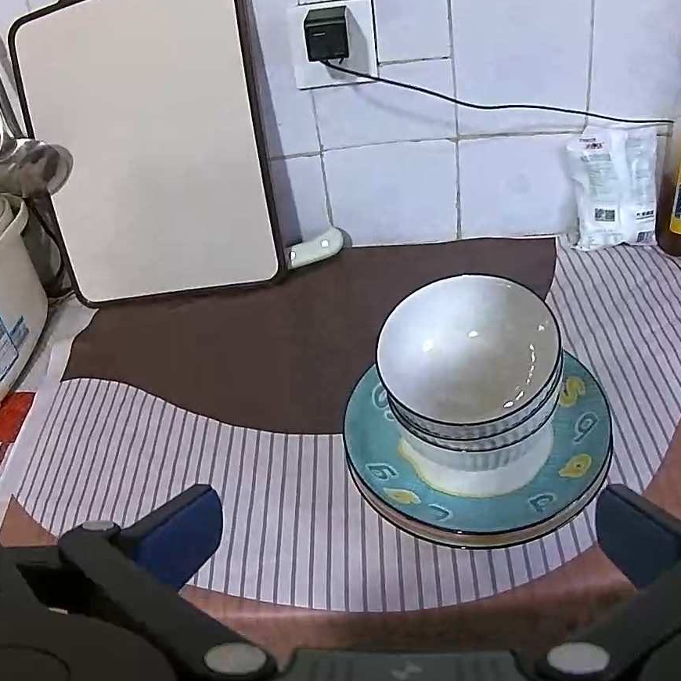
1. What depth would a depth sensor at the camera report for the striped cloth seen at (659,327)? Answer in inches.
Around 22.1 in.
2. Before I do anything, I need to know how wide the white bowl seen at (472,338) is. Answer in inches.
4.6 in wide.
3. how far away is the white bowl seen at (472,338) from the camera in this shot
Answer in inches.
Estimated at 15.2 in.
